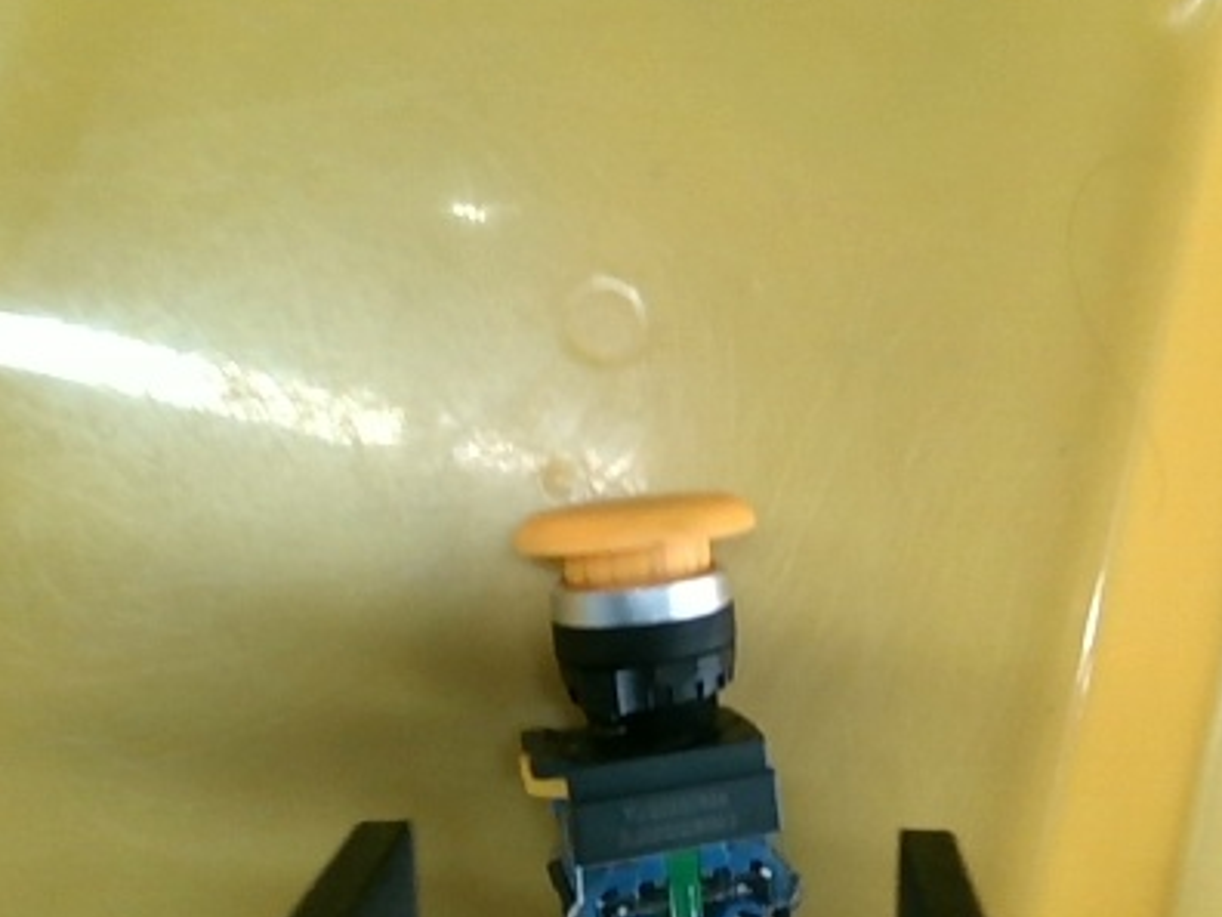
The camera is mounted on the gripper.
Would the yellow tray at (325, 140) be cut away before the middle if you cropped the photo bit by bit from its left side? Yes
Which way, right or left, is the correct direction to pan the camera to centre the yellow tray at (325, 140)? Left
